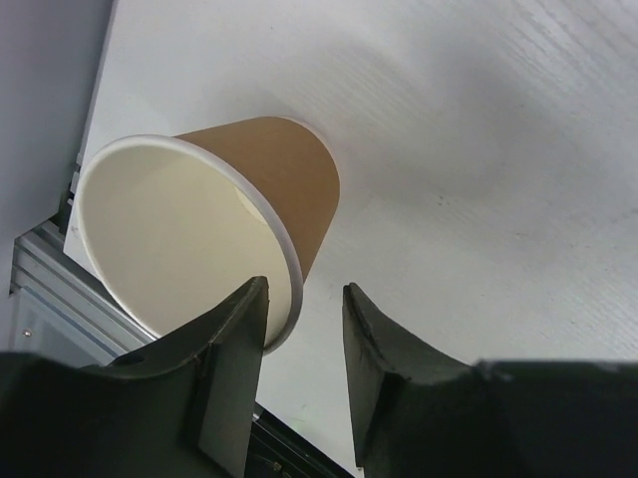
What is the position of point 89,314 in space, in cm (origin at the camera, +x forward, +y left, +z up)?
(34.8, 20.4, -6.3)

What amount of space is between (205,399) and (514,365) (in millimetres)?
58

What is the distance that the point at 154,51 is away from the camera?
0.20 m

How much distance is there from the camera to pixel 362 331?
0.306 ft

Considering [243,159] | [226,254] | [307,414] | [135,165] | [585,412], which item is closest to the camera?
[585,412]

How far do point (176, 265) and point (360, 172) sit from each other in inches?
3.81

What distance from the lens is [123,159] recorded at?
13.2 centimetres

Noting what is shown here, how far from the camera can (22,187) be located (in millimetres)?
284

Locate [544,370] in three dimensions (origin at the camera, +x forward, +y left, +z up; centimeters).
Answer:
(3.3, -1.9, -1.1)

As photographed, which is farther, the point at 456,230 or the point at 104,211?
the point at 456,230

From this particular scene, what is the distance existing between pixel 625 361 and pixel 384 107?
0.568 ft

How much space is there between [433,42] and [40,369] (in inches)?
6.64

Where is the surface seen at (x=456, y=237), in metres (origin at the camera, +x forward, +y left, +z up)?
(0.193, -0.069, 0.003)

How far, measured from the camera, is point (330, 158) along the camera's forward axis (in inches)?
7.53

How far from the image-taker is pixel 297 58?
0.585 ft

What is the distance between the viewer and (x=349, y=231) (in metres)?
0.21

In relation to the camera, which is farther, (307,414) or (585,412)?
(307,414)

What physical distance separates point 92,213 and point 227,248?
0.06 metres

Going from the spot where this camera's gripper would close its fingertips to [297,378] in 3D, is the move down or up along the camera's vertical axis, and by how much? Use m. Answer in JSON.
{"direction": "down", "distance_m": 0.083}

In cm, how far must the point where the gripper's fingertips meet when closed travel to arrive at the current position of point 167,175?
7.2

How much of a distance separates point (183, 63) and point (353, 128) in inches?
3.73

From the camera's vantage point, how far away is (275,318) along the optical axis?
0.469 feet

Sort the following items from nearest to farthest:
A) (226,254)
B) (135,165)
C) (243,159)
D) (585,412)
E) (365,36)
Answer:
(585,412), (243,159), (135,165), (365,36), (226,254)

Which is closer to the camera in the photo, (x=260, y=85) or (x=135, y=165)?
(x=135, y=165)

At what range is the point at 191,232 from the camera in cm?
17.9

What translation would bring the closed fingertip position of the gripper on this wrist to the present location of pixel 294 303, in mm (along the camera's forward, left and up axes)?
(-21, 2, -2)

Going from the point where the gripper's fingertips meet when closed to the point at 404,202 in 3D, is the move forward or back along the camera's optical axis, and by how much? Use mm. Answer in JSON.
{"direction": "forward", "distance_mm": 44}
